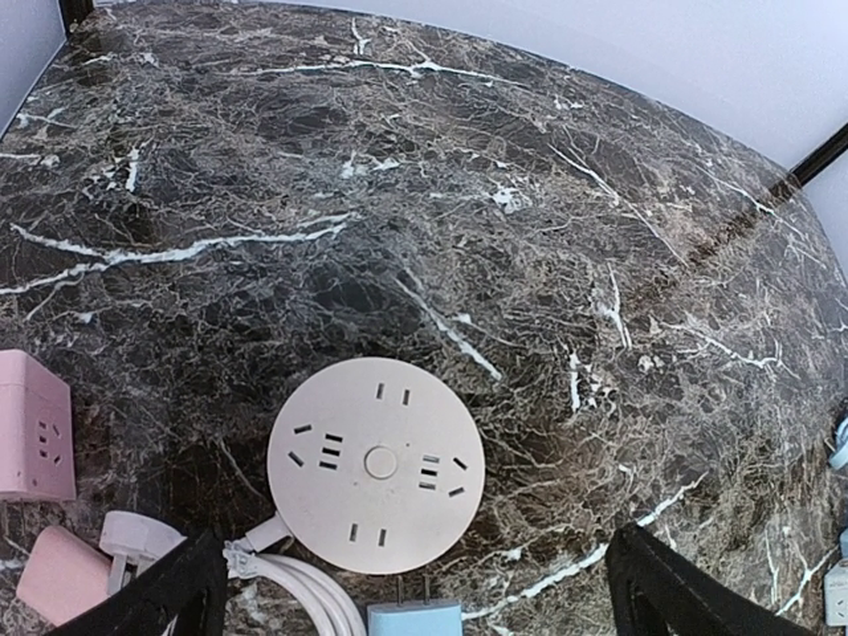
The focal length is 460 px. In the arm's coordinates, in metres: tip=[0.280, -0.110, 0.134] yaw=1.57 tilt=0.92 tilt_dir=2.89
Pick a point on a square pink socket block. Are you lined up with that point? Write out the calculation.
Square pink socket block: pixel (36, 449)
Where the gripper would land if lowered vertically: (354, 546)
Offset right in the image: about -0.140 m
Offset up in the image: about 0.023 m
Image right, in the arm's axes = (cos(yaw), sin(yaw)) = (cos(1.57), sin(1.57)) = (0.001, 1.000)
Image up, in the arm's axes = (-sin(yaw), cos(yaw)) = (-1.000, 0.001)
Move = offset right * image right + offset up * image up = -0.140 * (0.001, 1.000) + 0.023 * (-1.000, 0.001) = (-0.023, -0.140) m
New position = tip + move = (0.280, -0.110) + (-0.023, -0.140) = (0.257, -0.250) m
Distance to move = sqrt((-0.023)^2 + (-0.140)^2) = 0.142 m
Lined up (within 0.02 m)? 0.142 >= 0.02, so no
